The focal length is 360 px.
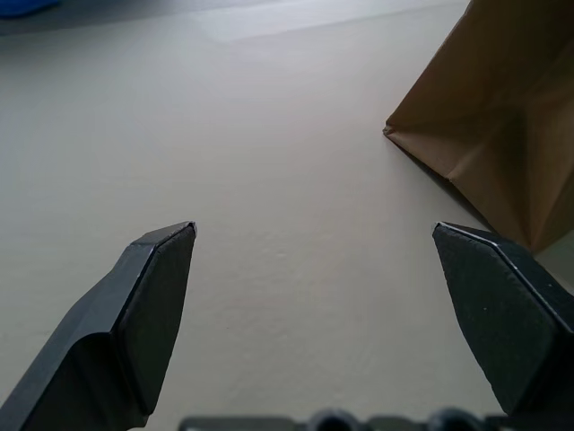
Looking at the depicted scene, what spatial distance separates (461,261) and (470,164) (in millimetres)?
113

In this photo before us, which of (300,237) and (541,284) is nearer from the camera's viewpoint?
(541,284)

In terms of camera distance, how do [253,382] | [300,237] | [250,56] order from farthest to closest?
[250,56] → [300,237] → [253,382]

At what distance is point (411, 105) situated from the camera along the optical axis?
7.58 inches

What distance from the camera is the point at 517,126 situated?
18.8 centimetres

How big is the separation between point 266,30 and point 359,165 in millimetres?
156

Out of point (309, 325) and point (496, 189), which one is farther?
point (496, 189)

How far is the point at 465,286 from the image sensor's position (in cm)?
8.7

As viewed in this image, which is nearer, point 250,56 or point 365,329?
point 365,329

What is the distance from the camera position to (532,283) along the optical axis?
0.215 ft

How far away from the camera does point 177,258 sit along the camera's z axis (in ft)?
0.286

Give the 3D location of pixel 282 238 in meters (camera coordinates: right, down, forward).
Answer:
(-0.002, 0.009, 0.147)

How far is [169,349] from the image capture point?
78 mm

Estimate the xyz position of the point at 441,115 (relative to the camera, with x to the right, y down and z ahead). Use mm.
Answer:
(87, -57, 198)

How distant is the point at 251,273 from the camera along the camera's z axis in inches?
5.31

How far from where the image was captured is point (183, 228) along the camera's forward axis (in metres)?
0.095

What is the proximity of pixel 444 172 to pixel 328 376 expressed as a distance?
12.2 cm

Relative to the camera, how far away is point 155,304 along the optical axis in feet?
0.236

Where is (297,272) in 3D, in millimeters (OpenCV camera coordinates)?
(4, 21, 137)

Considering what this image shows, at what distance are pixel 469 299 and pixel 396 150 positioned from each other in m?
0.124

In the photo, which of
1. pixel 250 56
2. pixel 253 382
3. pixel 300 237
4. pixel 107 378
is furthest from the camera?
pixel 250 56

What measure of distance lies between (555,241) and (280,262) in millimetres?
130

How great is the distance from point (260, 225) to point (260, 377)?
0.061 meters
